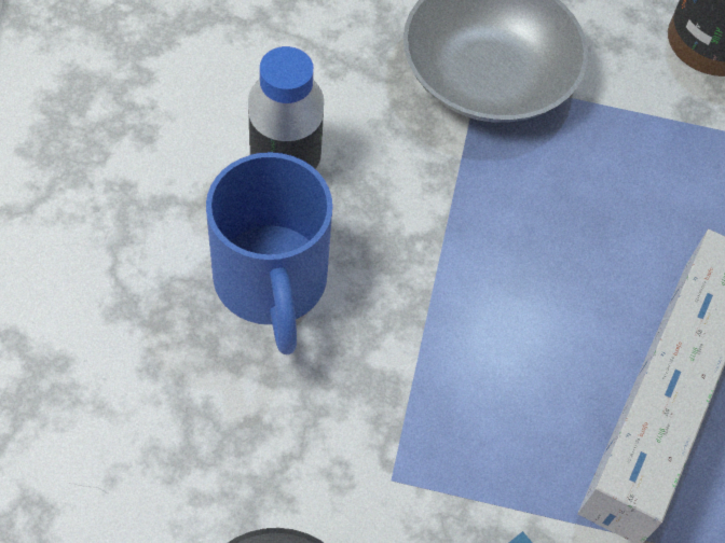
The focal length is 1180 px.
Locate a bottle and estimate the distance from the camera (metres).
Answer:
(286, 107), 0.658 metres

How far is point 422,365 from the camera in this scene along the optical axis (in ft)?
2.22

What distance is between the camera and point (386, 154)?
746mm

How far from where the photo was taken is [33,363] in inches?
26.05

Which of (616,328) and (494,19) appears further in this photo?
(494,19)

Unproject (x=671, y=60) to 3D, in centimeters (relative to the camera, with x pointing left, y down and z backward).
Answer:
(-21.0, -14.3, -79.9)

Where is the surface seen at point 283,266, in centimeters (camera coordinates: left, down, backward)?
(4.2, -0.3, -62.4)

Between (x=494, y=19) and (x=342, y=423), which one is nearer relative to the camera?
(x=342, y=423)

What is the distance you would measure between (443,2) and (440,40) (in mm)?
25

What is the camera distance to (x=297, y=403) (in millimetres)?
660

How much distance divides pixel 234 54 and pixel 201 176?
9.8 centimetres

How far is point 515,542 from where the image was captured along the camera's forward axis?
60.2 centimetres

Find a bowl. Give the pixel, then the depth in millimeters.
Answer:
(496, 55), 785 millimeters

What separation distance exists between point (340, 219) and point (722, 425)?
25.4 cm

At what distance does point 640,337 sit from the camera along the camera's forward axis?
0.69 metres

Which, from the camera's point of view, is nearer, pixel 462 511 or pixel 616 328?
pixel 462 511

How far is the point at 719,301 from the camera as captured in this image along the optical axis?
2.160 ft

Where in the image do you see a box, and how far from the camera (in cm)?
[673,389], 63.0 cm

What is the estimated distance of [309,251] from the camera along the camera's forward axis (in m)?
0.62

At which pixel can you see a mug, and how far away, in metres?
(270, 223), 0.708 metres

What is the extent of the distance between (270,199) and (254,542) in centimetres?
20.3
